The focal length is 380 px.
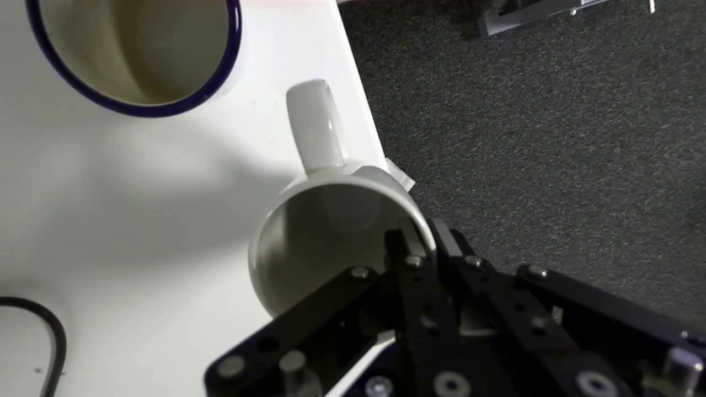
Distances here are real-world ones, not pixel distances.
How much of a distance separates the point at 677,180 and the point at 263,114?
161.9 centimetres

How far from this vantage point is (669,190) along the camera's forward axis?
1.341m

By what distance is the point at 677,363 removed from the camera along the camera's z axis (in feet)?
0.277

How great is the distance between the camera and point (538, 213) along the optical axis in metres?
1.318

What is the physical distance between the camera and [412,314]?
0.305ft

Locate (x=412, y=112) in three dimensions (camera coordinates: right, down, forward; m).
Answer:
(0.203, -0.267, 1.182)

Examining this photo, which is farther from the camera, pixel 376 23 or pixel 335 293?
pixel 376 23

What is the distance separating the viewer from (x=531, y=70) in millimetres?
1180

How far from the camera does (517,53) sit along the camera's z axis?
1161 mm

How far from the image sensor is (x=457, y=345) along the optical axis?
0.082 metres

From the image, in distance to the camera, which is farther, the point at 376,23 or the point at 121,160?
the point at 376,23

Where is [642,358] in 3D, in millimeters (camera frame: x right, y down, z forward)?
(74, 40, 95)

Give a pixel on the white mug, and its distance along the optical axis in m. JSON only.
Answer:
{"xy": [325, 237], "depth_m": 0.213}

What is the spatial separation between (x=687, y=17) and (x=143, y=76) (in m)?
1.591

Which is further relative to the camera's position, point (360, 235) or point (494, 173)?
point (494, 173)

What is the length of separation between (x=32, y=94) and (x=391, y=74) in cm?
100.8

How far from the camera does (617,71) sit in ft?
3.957

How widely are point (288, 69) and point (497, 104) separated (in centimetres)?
109.2
